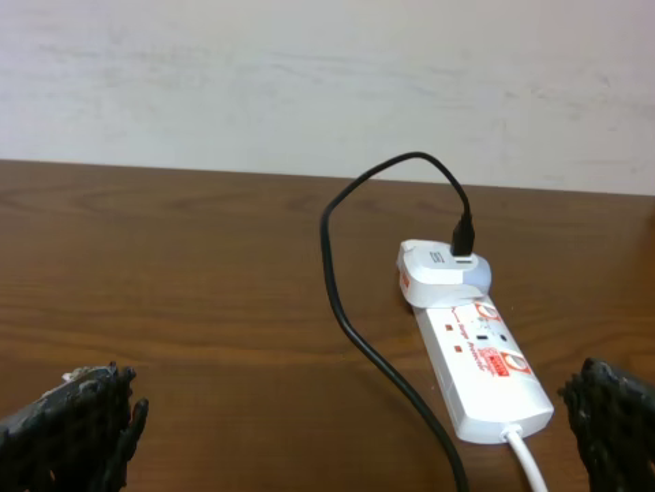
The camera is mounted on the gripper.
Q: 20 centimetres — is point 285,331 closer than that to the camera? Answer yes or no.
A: No.
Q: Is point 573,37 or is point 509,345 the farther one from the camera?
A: Point 573,37.
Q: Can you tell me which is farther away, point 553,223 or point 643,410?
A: Point 553,223.
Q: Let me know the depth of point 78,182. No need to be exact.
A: 55 centimetres.
